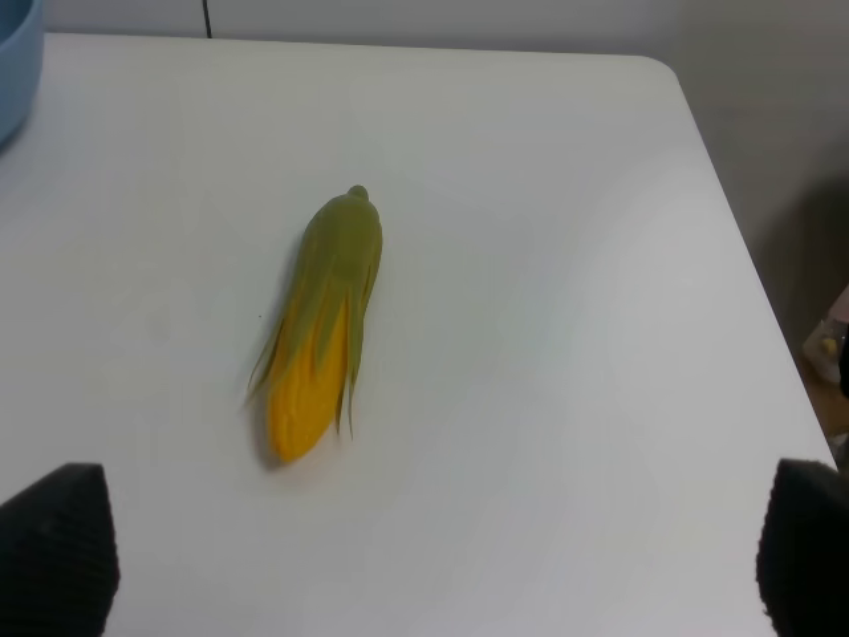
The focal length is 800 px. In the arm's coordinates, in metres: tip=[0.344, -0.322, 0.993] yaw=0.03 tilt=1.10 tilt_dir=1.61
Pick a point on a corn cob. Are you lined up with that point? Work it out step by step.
Corn cob: at (321, 333)
Where the gripper would land if lowered vertically: below the picture
Error right in the picture ≈ -0.058 m
Error up in the picture ≈ 0.213 m
Picture right, in the arm's axes = (cos(yaw), sin(yaw)) = (cos(0.03), sin(0.03)) = (1.000, 0.030)
Picture up, in the arm's axes = (-sin(yaw), cos(yaw)) = (-0.030, 1.000)
Move = error right * picture right + error up * picture up = -0.058 * (1.000, 0.030) + 0.213 * (-0.030, 1.000) = (-0.064, 0.211) m
Goal = tip + move = (0.344, -0.322) + (-0.064, 0.211) = (0.280, -0.111) m
Distance to move = sqrt((-0.064)^2 + 0.211^2) = 0.220 m
Lined up (within 0.02 m)? 0.220 >= 0.02, so no
